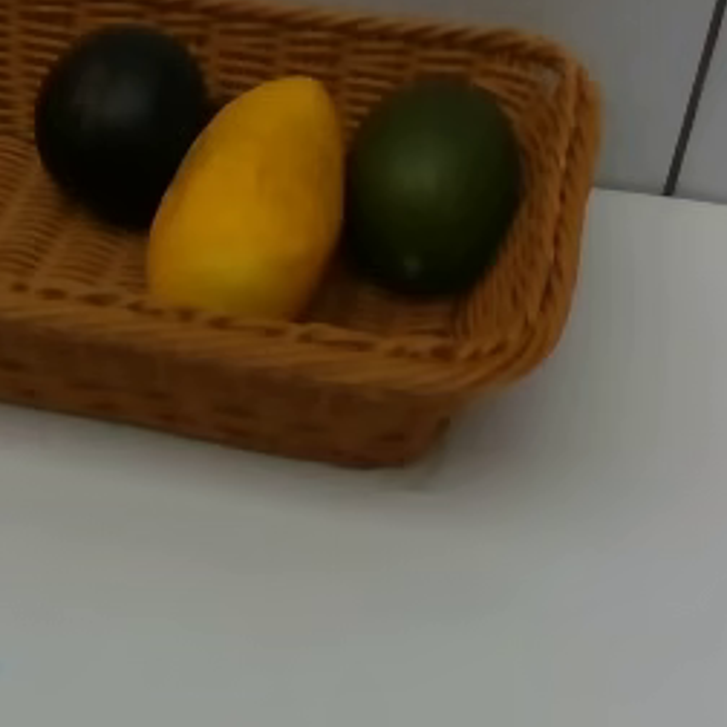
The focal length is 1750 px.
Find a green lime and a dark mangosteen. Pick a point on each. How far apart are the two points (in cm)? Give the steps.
Green lime: at (434, 180), depth ≈ 57.5 cm
Dark mangosteen: at (125, 119), depth ≈ 59.9 cm
Offset in the image plane ≈ 10.4 cm
Depth offset = 59.9 - 57.5 = 2.4 cm
Distance = √(offset in the image plane² + depth offset²) = √(10.4² + 2.4²) = 10.7 cm
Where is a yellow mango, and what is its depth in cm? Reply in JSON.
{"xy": [249, 197], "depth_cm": 55.3}
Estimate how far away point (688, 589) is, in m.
0.526
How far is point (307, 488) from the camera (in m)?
0.549
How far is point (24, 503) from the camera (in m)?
0.540
